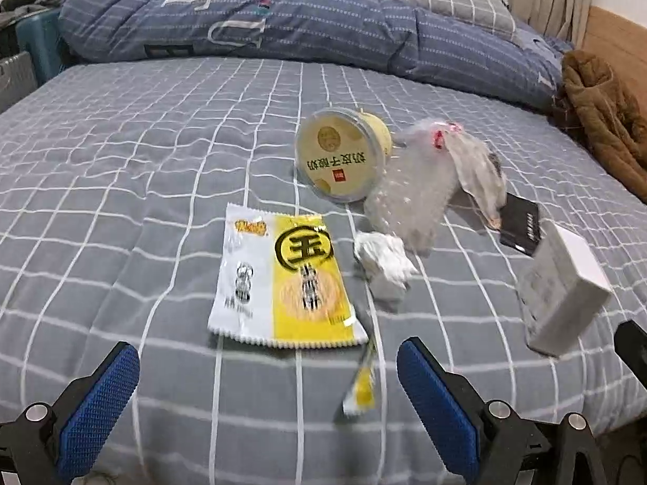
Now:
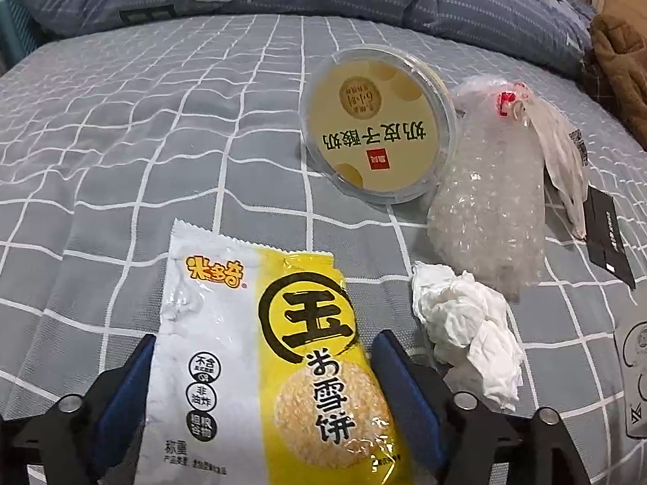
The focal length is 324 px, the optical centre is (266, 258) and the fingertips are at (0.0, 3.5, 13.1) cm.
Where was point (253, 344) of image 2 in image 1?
[271, 262]
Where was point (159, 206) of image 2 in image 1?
[207, 197]
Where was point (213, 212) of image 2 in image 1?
[242, 201]
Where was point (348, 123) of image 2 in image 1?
[322, 154]
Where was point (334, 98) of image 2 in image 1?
[314, 139]
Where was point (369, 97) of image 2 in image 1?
[334, 138]
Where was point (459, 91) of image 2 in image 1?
[410, 131]
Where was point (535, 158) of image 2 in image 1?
[450, 173]
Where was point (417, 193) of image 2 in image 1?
[362, 195]
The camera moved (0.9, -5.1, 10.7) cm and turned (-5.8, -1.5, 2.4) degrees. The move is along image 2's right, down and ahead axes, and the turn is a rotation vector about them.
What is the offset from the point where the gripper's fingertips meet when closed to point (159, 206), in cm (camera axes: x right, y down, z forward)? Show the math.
Same point in image 1: (207, 197)
Lens distortion: small
Corrected for the turn = (207, 197) rotated by (5.8, 1.5, -2.4) degrees = (211, 165)
Parallax in x = 211 - 159 = 52 px
Pixels from centre = 211 - 266 = -55 px
Depth = (focal length · move right - pixels from centre · move ahead) / parallax = (324 · 0.9 - (-55) · 10.7) / 52 = (291.6 - (-588.5)) / 52 = 880.1 / 52 = 16.9 cm
Right of the camera ≈ -5.9 cm
Down from the camera ≈ -2.9 cm
From the fingertips = (right, down, depth) - fingertips = (-5.9, -2.9, 16.9) - (0.0, 3.5, 13.1) = (-5.9, -6.4, 3.8) cm
Would the fingertips close on that exact spot? no
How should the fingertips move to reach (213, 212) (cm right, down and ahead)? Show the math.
Same point in image 1: (242, 201)
Lens distortion: small
Corrected for the turn = (242, 201) rotated by (5.8, 1.5, -2.4) degrees = (247, 168)
Parallax in y = 168 - 212 = -44 px
Pixels from centre = 168 - 258 = -90 px
Depth = (focal length · move down - pixels from centre · move ahead) / parallax = (324 · (-5.1) - (-90) · 10.7) / (-44) = (-1652.4 - (-963)) / (-44) = -689.4 / (-44) = 15.7 cm
Right of the camera = (x - centre x) · depth / focal length = (213 - 266) · 15.7 / 324 = -2.6 cm
Down from the camera = (y - centre y) · depth / focal length = (212 - 258) · 15.7 / 324 = -2.2 cm
From the fingertips = (right, down, depth) - fingertips = (-2.6, -2.2, 15.7) - (0.0, 3.5, 13.1) = (-2.6, -5.7, 2.6) cm
Would the fingertips close on that exact spot? no
